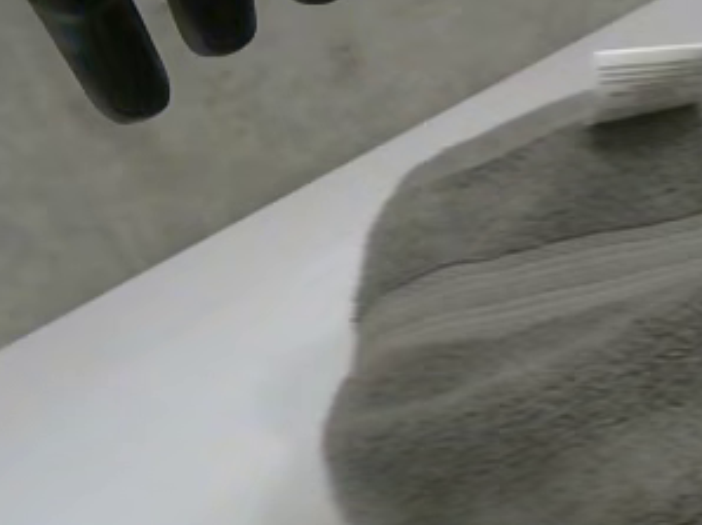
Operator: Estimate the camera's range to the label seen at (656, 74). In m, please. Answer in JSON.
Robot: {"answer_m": 0.326}
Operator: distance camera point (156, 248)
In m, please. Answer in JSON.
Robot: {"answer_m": 0.691}
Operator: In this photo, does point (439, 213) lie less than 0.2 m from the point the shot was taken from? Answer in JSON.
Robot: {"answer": false}
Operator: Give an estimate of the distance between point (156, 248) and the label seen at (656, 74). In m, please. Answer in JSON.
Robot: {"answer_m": 0.444}
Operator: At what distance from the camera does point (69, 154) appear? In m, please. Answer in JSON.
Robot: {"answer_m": 0.659}
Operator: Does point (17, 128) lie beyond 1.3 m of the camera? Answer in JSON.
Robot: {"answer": false}
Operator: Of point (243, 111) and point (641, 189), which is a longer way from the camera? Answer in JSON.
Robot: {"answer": "point (243, 111)"}
